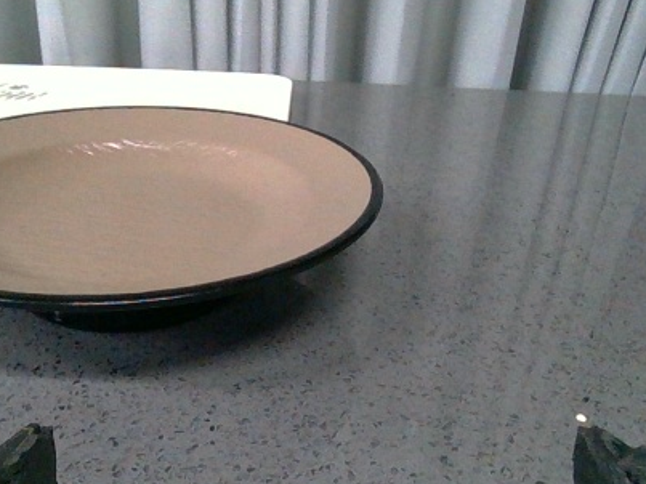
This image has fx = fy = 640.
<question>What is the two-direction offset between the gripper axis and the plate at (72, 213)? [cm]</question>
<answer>9.5 to the left / 4.9 down</answer>
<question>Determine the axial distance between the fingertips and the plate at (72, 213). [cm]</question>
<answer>21.5</answer>
